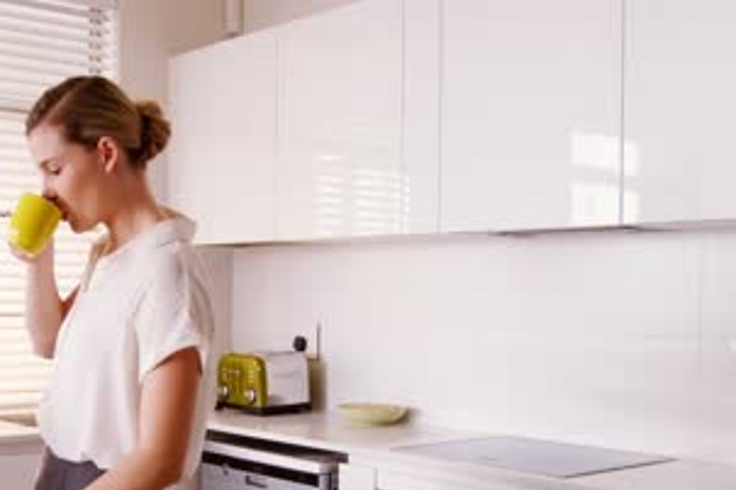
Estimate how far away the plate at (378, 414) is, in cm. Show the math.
Opposite edges: (338, 412), (410, 414)
True size ≈ 22.6 cm
Apparent size = √((410 - 338)² + (414 - 412)²) = 72 px
Focal length ≈ 1080 px
Depth = focal length · true size / apparent size = 1080 · 22.6 / 72 = 339.0 cm
